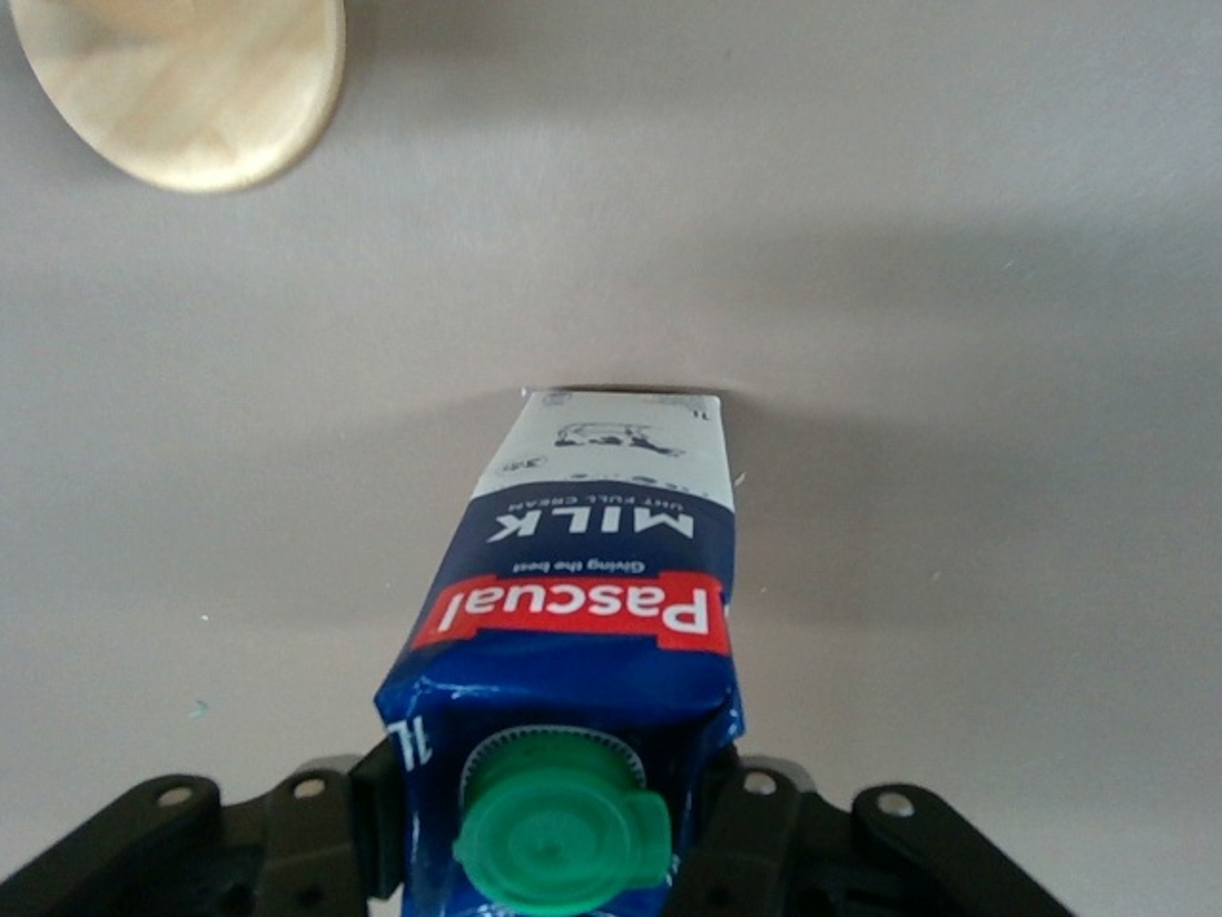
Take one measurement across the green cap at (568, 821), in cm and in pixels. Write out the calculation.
True span ≈ 3.3 cm
Opposite edges: (461, 821), (669, 821)
Span in the image = 669 - 461 = 208 px
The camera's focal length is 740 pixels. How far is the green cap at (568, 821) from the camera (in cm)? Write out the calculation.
Depth = focal length × true span / span in the image = 740 × 3.3 / 208 = 11.7 cm
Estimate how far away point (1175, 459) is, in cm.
30.5
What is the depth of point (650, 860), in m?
0.121
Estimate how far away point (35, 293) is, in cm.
32.5
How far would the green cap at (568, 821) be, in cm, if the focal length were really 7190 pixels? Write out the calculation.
Depth = focal length × true span / span in the image = 7190 × 3.3 / 208 = 114.1 cm
